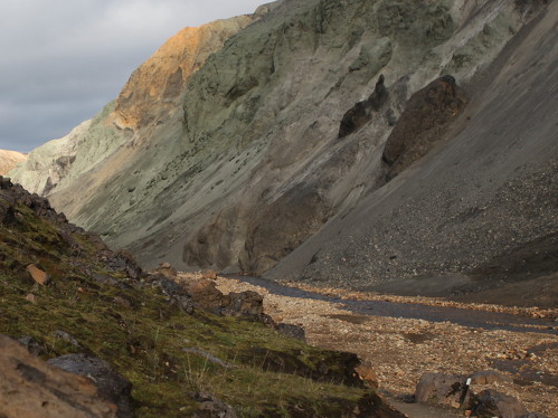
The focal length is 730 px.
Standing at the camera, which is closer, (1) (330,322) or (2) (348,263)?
(1) (330,322)

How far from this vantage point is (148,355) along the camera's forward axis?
439 inches

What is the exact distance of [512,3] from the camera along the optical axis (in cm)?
6704

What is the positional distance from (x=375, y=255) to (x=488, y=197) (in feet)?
24.3

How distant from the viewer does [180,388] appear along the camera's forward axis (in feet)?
34.1

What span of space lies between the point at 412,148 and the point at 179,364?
161 feet

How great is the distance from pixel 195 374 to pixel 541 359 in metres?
12.9

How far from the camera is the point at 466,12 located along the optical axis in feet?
244

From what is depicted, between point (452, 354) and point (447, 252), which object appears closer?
point (452, 354)

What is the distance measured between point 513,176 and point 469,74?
2217cm

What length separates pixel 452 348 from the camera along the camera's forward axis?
2362 cm

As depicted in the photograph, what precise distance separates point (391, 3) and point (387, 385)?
70884 millimetres

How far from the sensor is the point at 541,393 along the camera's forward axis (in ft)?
55.5

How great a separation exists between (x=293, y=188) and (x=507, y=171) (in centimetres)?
2588

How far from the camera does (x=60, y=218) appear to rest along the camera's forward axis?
2416 cm

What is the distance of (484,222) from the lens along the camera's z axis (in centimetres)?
4283

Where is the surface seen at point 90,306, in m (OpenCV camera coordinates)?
(-3.31, 1.73, 12.44)

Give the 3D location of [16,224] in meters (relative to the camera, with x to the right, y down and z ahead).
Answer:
(-5.74, 0.34, 15.23)

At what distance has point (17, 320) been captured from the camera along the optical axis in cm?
972

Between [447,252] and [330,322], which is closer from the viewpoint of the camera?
[330,322]

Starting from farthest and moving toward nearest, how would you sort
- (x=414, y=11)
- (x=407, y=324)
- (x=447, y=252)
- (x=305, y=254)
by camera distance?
(x=414, y=11) → (x=305, y=254) → (x=447, y=252) → (x=407, y=324)

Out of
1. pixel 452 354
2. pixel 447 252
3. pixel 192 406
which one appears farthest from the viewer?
pixel 447 252

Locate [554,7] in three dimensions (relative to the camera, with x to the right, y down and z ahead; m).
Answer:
(20.94, -15.93, 62.98)
